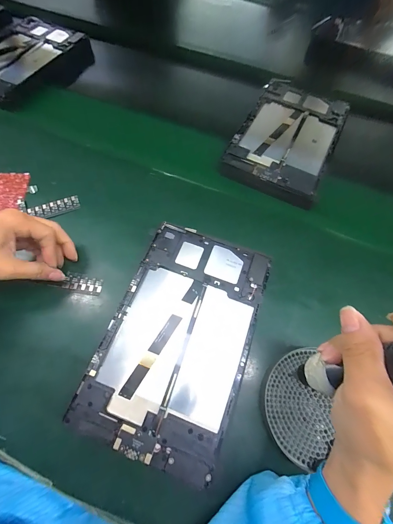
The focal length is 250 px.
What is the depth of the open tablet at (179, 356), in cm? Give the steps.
Edge pixels: (227, 243), (132, 460)
True span ~ 26.2 cm
Span in pixels = sqrt((227 - 132)**2 + (460 - 243)**2) = 237 px
Distance = focal length * true span / span in pixels = 250 * 26.2 / 237 = 27.6 cm
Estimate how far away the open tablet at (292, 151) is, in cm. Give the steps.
Edge pixels: (304, 91), (262, 192)
True span ~ 18.6 cm
Span in pixels = sqrt((304 - 262)**2 + (192 - 91)**2) = 109 px
Distance = focal length * true span / span in pixels = 250 * 18.6 / 109 = 42.7 cm
